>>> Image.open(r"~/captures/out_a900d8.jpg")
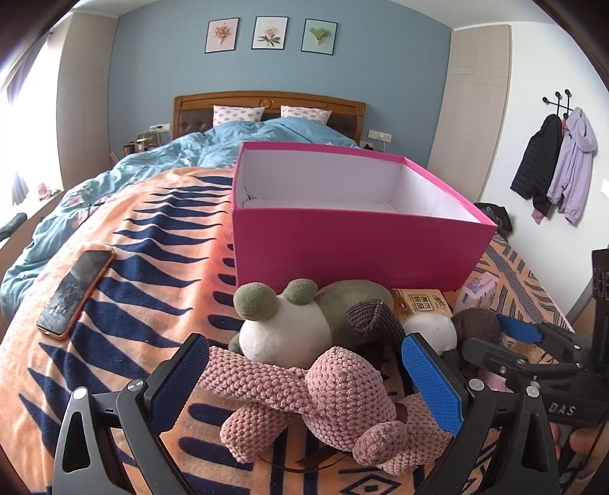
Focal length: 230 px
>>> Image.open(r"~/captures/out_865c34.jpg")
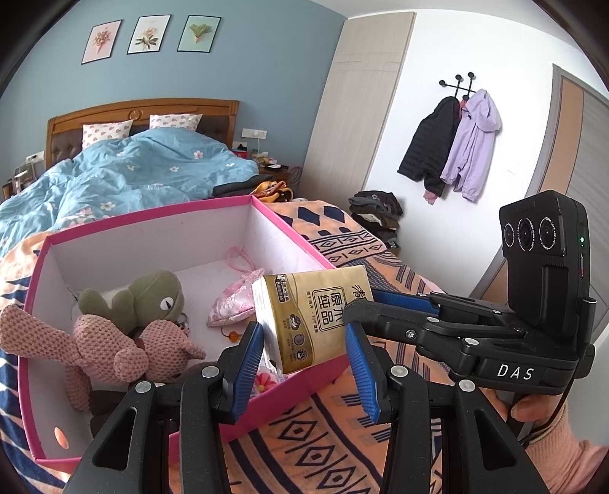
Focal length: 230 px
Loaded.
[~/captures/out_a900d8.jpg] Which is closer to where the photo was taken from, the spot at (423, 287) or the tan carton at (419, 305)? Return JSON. {"answer": "tan carton at (419, 305)"}
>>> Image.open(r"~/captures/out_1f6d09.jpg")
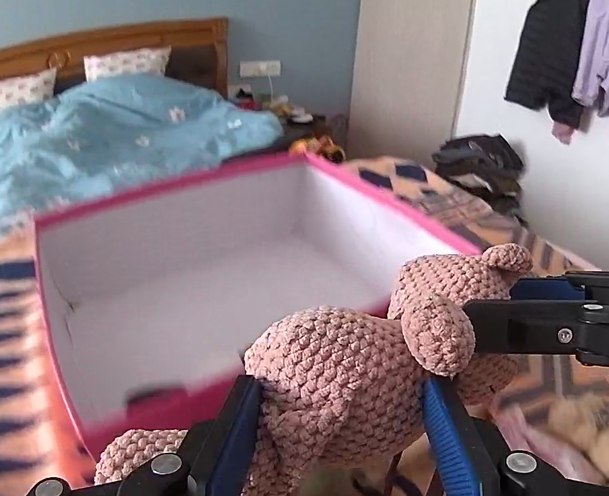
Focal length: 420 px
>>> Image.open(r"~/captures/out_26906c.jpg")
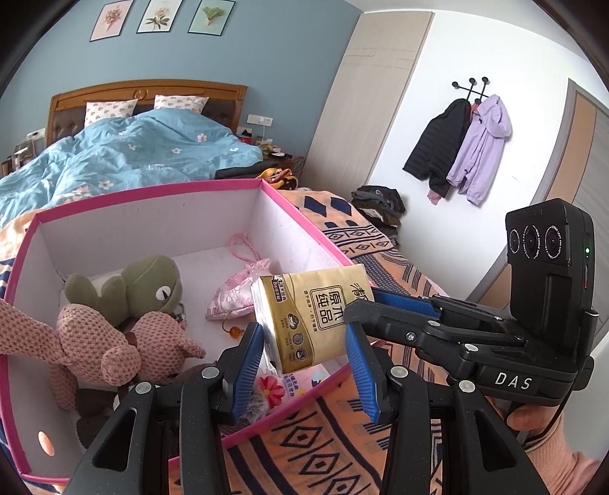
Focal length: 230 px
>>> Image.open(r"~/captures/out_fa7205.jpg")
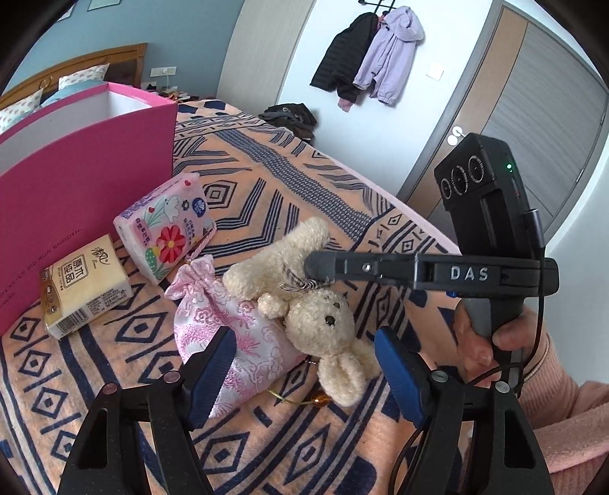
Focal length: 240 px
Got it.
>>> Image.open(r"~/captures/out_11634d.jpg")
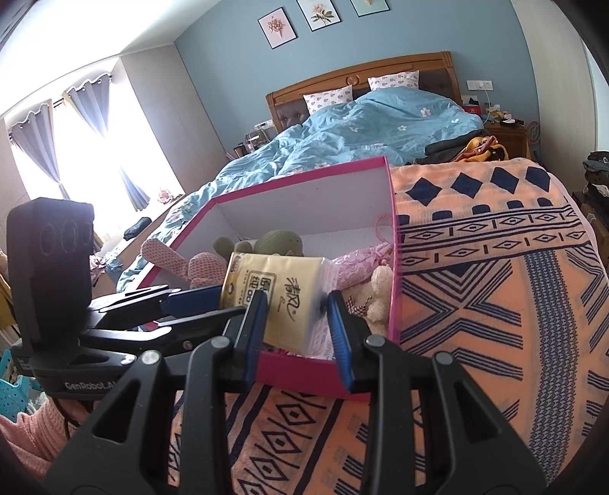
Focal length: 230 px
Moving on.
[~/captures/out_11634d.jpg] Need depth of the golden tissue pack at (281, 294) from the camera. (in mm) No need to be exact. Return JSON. {"answer_mm": 124}
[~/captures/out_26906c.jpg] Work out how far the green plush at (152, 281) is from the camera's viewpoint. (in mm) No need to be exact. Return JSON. {"answer_mm": 179}
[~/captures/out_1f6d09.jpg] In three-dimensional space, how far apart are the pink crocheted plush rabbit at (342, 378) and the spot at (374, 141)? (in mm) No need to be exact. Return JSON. {"answer_mm": 2481}
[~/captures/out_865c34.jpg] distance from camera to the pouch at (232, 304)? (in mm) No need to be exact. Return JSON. {"answer_mm": 233}
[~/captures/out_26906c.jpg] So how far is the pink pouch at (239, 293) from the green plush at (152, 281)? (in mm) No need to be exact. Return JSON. {"answer_mm": 85}
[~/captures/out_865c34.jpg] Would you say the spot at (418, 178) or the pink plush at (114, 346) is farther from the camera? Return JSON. {"answer": "spot at (418, 178)"}
